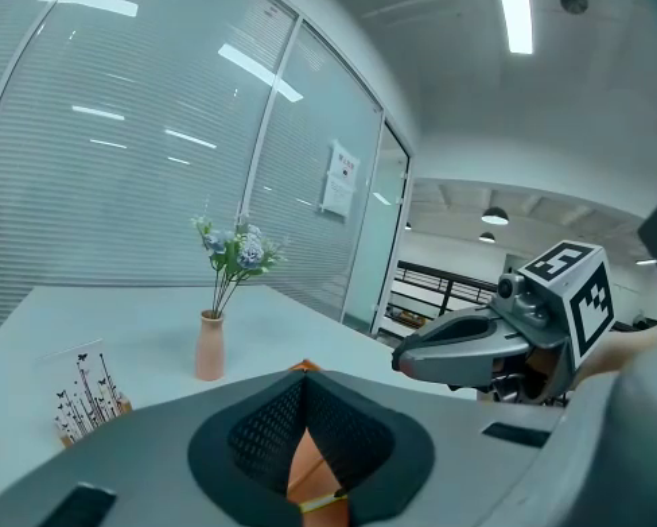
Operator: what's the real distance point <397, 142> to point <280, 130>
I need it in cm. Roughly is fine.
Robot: 182 cm.
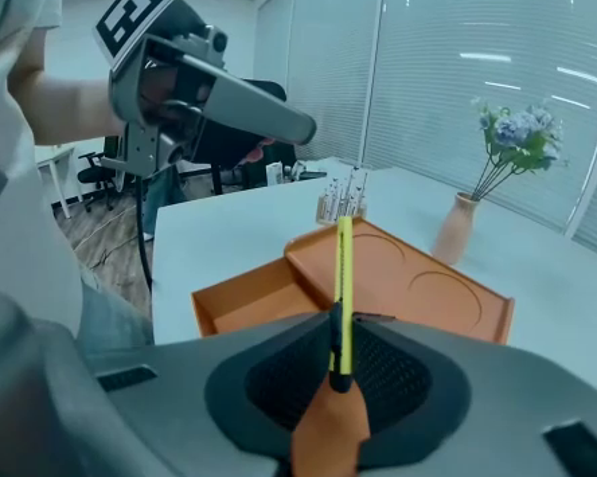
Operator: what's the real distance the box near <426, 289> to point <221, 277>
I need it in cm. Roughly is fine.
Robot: 29 cm.
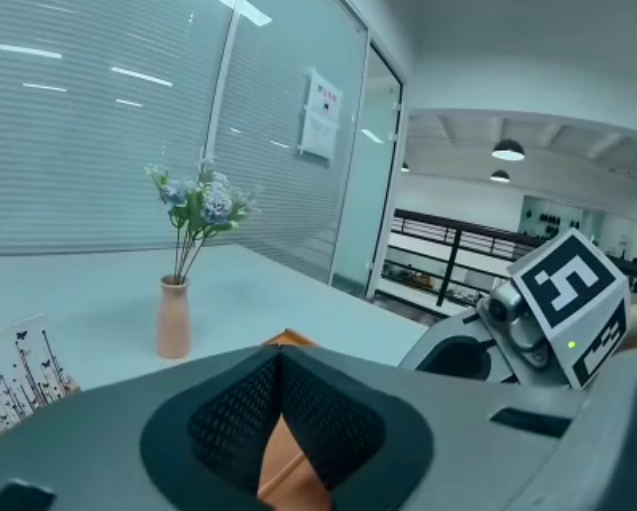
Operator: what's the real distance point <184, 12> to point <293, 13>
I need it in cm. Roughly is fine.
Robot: 66 cm.
